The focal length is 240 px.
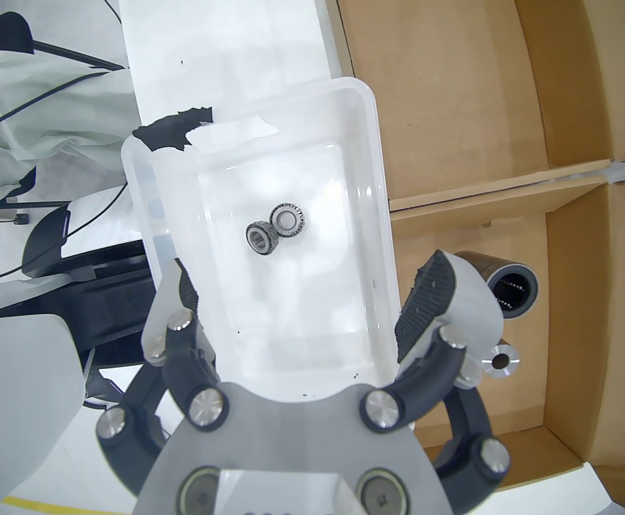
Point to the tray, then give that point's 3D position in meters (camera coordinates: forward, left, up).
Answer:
(378, 161), at (0.163, -0.052, 0.062)

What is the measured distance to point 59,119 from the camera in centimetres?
37.6

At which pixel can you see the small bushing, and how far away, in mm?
[499,361], 221 mm

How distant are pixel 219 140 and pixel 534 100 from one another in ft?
1.070

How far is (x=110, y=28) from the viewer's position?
815 mm

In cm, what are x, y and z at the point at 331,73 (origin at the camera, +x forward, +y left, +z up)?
(24.3, -3.0, 18.7)

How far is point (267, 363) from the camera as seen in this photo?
30.0 cm

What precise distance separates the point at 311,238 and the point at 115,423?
22.4 cm

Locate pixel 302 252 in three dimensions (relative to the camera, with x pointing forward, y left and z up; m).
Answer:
(0.273, 0.002, -0.005)

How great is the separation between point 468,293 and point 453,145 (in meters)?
0.223

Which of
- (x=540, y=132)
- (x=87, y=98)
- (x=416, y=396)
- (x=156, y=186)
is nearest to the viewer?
(x=416, y=396)

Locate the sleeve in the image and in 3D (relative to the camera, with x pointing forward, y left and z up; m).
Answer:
(510,287), at (0.206, -0.193, -0.036)

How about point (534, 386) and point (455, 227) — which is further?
point (534, 386)

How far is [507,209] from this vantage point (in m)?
0.206

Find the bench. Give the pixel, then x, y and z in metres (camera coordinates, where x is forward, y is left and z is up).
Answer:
(220, 45), at (0.250, 0.092, 0.228)

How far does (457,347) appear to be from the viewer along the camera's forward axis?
0.235ft

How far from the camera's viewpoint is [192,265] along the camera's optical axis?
0.289 metres

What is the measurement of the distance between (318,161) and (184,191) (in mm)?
162

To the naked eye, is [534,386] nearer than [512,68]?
No

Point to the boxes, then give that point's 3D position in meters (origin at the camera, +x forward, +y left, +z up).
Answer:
(453, 96), at (0.230, -0.156, 0.157)

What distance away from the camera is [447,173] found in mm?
241

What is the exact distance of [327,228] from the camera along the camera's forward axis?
0.266 metres
